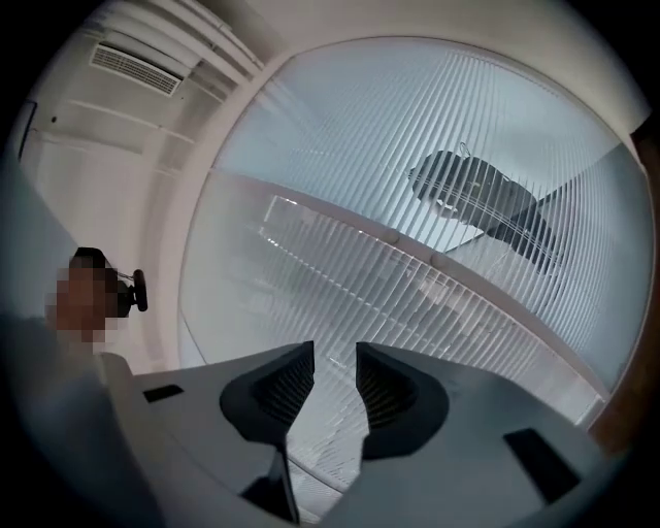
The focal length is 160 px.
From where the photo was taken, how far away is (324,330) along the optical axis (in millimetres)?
369

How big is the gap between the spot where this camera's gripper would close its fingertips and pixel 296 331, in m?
0.337

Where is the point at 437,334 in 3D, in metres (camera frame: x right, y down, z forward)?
(0.217, 0.144, 0.265)

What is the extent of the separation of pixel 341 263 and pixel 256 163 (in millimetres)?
516

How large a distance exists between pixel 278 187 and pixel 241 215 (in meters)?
0.198

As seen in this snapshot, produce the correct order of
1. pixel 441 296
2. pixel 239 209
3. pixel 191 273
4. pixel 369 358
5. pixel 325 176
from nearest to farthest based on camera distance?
pixel 369 358 → pixel 441 296 → pixel 325 176 → pixel 239 209 → pixel 191 273

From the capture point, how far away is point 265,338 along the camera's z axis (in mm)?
453

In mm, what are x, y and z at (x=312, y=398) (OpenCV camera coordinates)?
(-54, 401, 377)

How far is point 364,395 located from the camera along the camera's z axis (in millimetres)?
85

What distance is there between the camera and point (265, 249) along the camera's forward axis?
45.6cm

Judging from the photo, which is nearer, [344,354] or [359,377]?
[359,377]

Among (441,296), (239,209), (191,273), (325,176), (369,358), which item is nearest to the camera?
(369,358)

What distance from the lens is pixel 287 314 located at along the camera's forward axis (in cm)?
41.7

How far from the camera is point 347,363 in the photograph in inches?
13.48

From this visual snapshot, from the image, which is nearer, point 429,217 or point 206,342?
point 429,217

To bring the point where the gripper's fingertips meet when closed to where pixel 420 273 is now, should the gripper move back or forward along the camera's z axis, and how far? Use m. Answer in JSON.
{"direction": "forward", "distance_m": 0.178}

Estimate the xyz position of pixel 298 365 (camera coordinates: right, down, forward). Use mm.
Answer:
(-20, 63, 85)

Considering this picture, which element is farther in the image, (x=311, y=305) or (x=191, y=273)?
(x=191, y=273)

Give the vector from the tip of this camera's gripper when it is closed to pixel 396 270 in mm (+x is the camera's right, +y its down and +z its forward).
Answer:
(140, -39, 197)

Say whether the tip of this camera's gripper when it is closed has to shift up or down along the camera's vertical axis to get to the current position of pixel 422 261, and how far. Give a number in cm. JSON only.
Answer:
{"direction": "up", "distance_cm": 5.8}

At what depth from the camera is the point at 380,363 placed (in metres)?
0.071

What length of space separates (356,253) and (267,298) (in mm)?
301

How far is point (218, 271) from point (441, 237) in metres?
0.774

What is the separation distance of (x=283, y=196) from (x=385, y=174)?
0.288m

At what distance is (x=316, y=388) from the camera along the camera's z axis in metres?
0.374

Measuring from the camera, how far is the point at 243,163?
542 mm

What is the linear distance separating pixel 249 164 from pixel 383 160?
52.3cm
